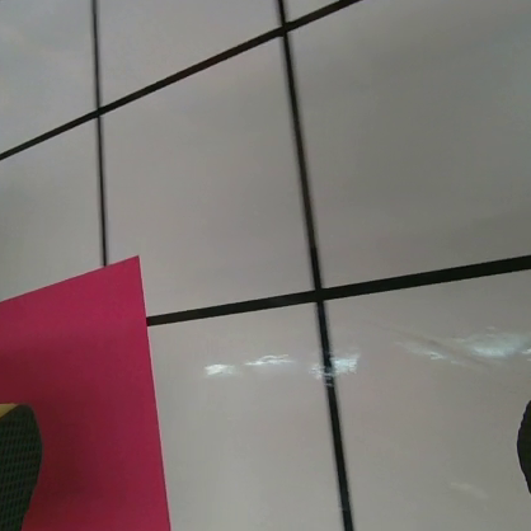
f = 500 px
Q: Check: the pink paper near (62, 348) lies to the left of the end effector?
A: Yes.
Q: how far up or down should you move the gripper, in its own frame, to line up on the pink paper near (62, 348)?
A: 73 millimeters down.
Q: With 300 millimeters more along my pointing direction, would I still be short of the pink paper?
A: No.
